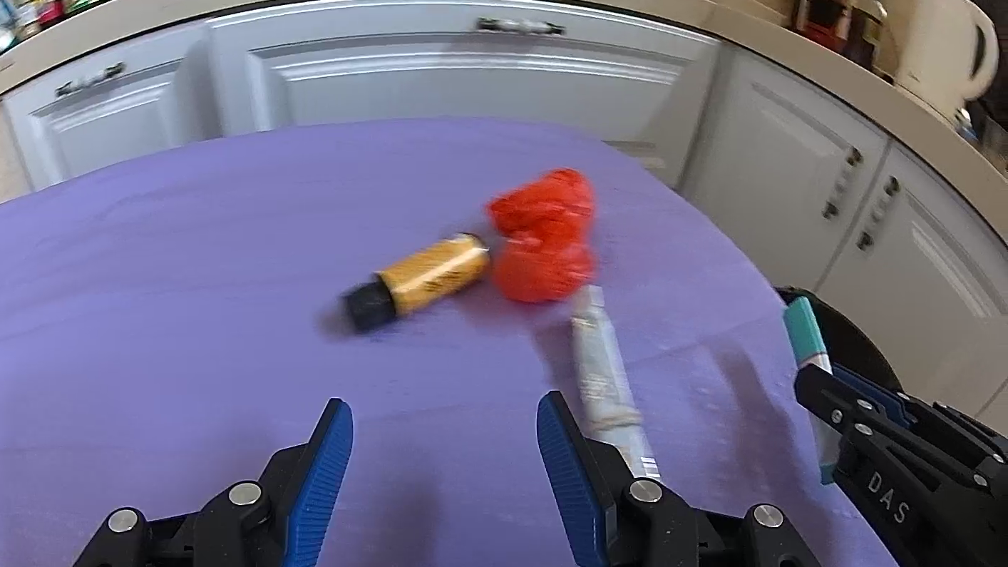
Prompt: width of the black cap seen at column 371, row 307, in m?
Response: Approx. 0.020 m

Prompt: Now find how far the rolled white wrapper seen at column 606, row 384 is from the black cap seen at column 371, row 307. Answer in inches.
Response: Approx. 4.0 in

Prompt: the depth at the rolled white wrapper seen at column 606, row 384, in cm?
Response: Approx. 15.9 cm

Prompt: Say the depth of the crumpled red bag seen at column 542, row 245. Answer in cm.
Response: Approx. 19.3 cm

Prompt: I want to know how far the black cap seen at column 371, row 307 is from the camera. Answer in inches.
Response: Approx. 7.3 in

